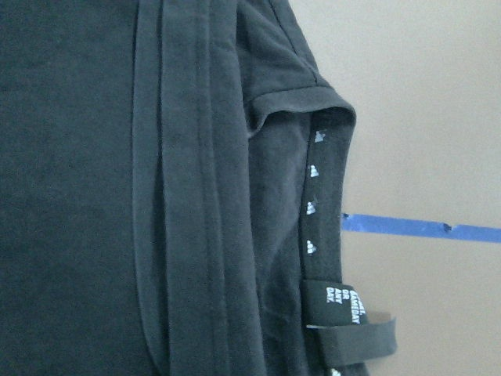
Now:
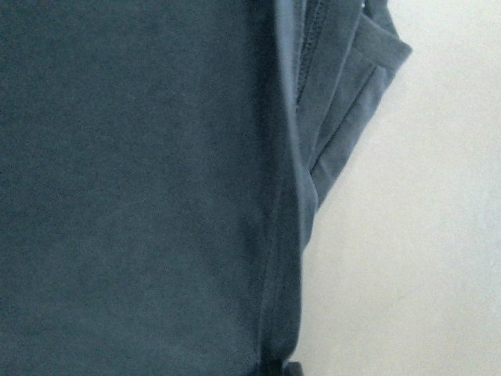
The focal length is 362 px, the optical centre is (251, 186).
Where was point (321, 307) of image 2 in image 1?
out of view
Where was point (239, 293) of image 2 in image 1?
out of view
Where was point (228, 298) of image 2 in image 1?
out of view
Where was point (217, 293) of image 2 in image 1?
out of view
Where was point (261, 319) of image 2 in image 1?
out of view
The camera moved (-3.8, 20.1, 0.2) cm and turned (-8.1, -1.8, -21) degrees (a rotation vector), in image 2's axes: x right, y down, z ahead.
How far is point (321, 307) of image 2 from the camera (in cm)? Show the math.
Same point in image 1: out of view, so can't triangulate
Depth by eye ~ 18.4 cm
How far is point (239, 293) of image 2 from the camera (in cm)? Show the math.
Same point in image 1: out of view, so can't triangulate
Depth by eye ~ 16.0 cm
